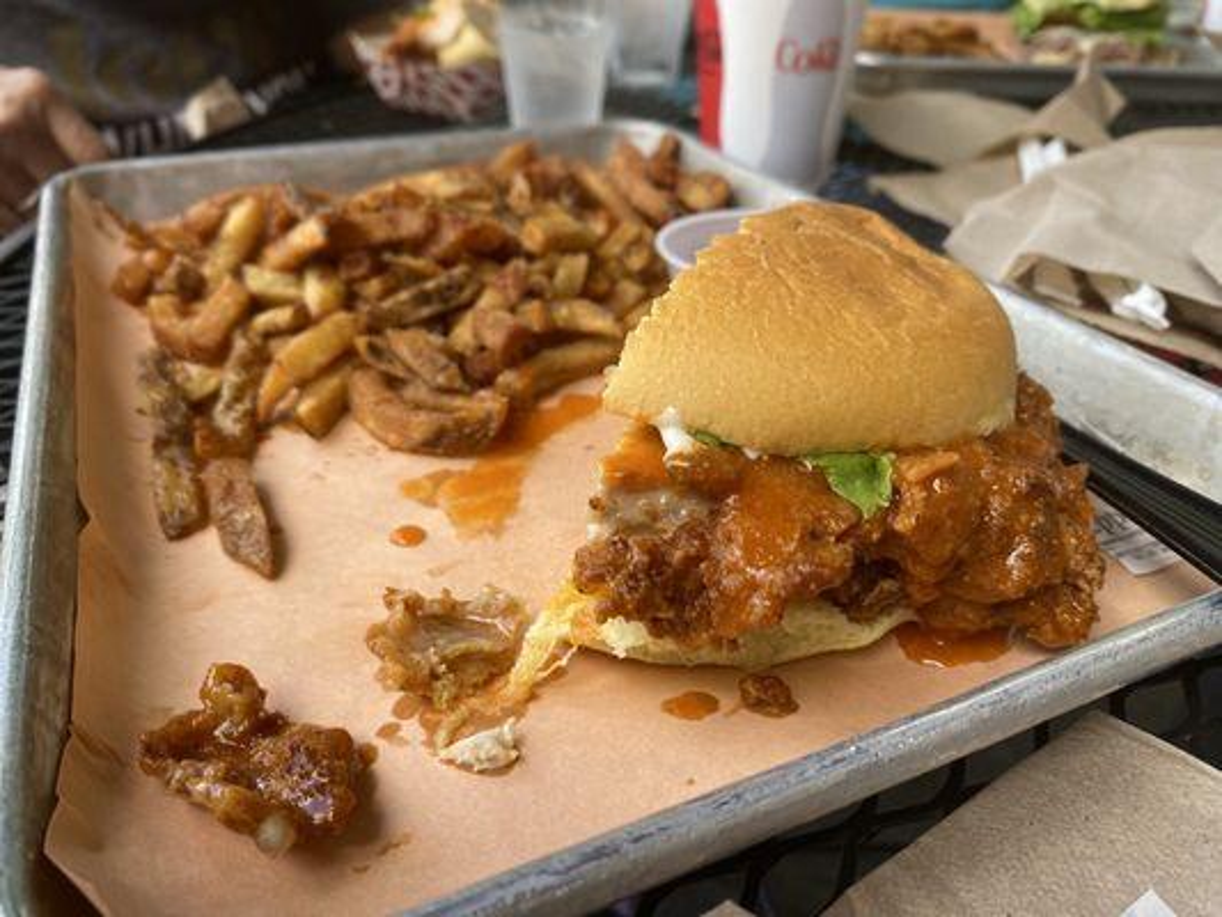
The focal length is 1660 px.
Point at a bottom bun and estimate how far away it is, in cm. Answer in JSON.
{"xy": [725, 652], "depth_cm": 43.7}
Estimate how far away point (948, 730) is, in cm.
38.8
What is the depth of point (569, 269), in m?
0.586
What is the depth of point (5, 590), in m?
0.410
